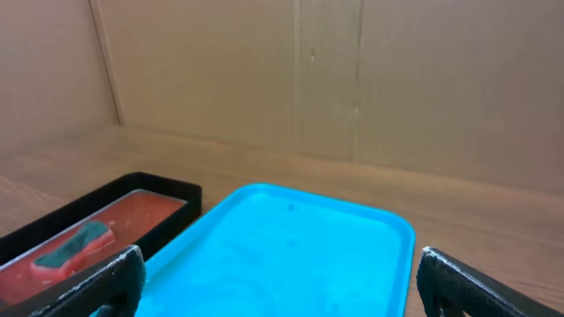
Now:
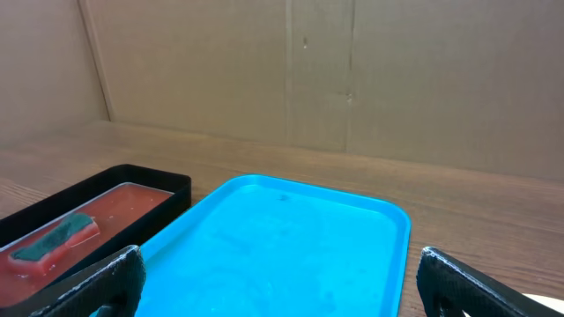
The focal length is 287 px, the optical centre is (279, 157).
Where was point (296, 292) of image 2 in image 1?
[304, 303]
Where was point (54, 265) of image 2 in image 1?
[73, 271]
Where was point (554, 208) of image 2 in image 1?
[558, 222]
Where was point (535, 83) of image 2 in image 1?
[539, 98]
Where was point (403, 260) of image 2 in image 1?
[407, 273]
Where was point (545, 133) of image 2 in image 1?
[549, 147]
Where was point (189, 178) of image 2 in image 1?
[199, 187]
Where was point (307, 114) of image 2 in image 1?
[314, 124]
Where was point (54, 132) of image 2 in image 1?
[67, 137]
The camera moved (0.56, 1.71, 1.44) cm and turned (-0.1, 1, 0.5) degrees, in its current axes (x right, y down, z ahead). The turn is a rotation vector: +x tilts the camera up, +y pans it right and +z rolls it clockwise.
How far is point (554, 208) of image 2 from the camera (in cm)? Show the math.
Match in image 1: (558, 222)
Lens distortion: small
Corrected for the turn = (558, 222) rotated by (0.1, -1, -0.5) degrees = (549, 218)
Shift in y = 218 − 208 = 10 px
Pixels from centre = 218 − 157 = 61 px
Depth = (focal length × move down − pixels from centre × move ahead) / shift = (287 × 1.71 − 61 × 1.44) / 10 = (490.77 − 87.84) / 10 = 402.93 / 10 = 40.3 cm
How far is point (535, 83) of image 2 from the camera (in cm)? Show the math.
Match in image 1: (539, 98)
Lens distortion: small
Corrected for the turn = (539, 98) rotated by (0.1, -1, -0.5) degrees = (530, 96)
Shift in y = 96 − 83 = 13 px
Pixels from centre = 96 − 157 = -61 px
Depth = (focal length × move down − pixels from centre × move ahead) / shift = (287 × 1.71 − (-61) × 1.44) / 13 = (490.77 − (-87.84)) / 13 = 578.61 / 13 = 44.5 cm
